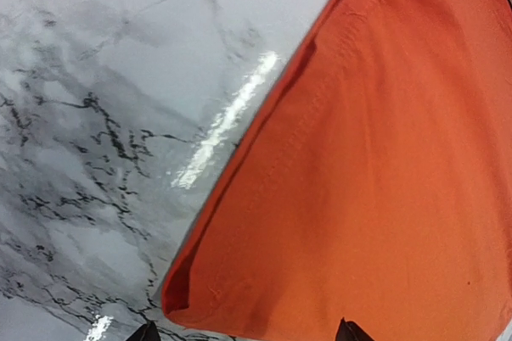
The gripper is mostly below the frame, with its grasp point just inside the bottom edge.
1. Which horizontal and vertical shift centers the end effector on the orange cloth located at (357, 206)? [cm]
5.4 right, 2.5 up
